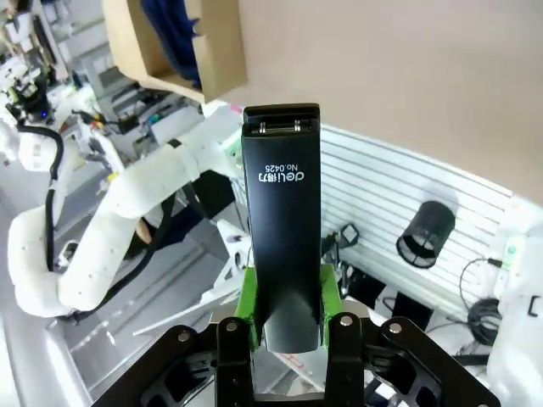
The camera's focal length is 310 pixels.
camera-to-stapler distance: 11.3 centimetres.
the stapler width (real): 2.6 centimetres.
